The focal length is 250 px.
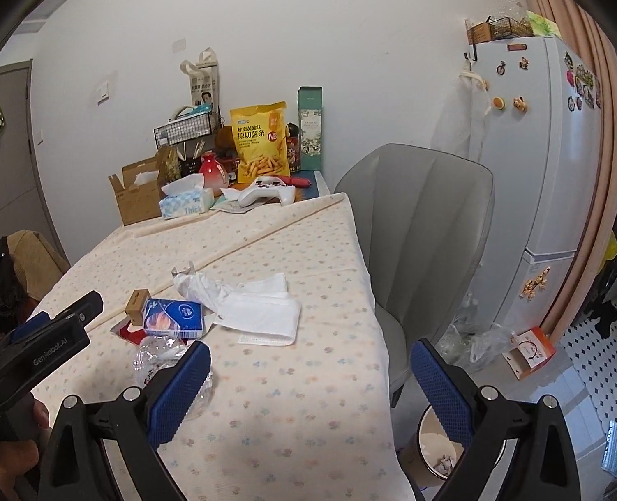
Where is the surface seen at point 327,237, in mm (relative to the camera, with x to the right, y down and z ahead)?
(37, -25, 483)

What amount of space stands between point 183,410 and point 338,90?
3.682 ft

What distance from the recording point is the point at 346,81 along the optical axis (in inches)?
34.73

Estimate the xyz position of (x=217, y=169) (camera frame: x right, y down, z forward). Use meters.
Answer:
(-0.284, -0.257, 0.732)

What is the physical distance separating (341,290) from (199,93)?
973 mm

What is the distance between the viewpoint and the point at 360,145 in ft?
3.360

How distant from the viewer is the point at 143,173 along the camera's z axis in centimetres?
60.2

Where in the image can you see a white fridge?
[556,172]

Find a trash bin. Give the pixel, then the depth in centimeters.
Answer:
(437, 447), 49.0 centimeters

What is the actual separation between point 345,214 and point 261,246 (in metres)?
0.225

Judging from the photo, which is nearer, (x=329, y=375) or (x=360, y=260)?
(x=329, y=375)

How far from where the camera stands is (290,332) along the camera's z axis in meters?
0.262

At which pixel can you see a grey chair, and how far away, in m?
[424,234], 0.575 m

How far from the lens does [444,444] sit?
0.491 meters

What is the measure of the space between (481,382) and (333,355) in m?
1.063

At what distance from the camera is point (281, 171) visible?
0.877 m

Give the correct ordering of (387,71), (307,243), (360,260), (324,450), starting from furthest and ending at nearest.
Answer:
(387,71) > (307,243) > (360,260) > (324,450)

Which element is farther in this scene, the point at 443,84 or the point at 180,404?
the point at 443,84

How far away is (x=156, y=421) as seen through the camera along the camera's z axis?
2.11 inches

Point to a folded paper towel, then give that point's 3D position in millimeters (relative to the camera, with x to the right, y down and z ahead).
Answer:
[264,314], at (-51, 73, 282)

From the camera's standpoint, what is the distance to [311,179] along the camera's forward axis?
88.5 cm
